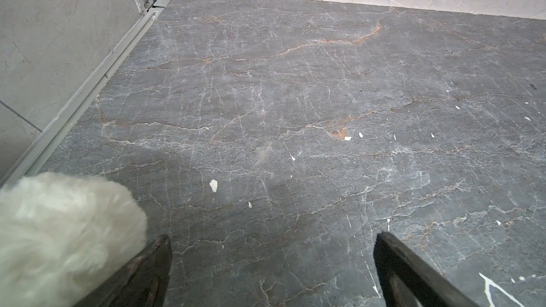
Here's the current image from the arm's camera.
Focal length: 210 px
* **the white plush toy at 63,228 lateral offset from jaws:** 7.8 centimetres to the left
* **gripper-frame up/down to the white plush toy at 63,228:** 2.3 centimetres up
